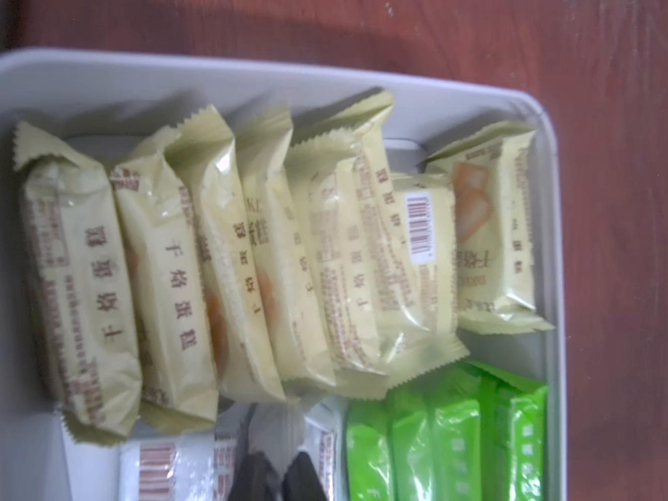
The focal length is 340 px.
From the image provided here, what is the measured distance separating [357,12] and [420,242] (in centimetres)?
11.2

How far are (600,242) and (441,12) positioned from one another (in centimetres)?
18.6

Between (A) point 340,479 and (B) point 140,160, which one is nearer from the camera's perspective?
(B) point 140,160

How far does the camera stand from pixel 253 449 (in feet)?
0.355

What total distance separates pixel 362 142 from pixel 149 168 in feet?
0.235

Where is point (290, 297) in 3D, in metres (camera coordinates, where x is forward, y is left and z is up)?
(0.108, 0.015, -0.015)

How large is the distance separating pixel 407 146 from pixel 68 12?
0.475ft

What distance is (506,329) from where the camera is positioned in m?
0.148

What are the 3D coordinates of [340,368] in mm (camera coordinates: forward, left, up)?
(123, -1, -40)

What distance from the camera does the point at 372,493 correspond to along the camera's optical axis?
13.0cm

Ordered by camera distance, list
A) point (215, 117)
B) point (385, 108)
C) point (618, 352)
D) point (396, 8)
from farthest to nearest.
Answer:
point (618, 352)
point (396, 8)
point (385, 108)
point (215, 117)

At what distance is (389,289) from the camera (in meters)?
0.133

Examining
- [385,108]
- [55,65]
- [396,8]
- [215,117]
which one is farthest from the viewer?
[396,8]

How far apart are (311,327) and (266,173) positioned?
0.161ft

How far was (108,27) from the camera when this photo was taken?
0.118m

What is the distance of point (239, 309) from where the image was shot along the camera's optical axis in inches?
3.88

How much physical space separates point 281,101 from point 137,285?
70mm

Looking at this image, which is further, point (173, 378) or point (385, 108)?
point (385, 108)

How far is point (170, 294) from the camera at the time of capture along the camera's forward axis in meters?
0.088

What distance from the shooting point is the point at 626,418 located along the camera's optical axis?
11.39 inches

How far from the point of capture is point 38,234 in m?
0.071

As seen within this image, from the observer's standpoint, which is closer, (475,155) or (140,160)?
(140,160)

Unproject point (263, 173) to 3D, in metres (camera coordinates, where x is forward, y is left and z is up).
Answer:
(0.103, 0.022, 0.022)
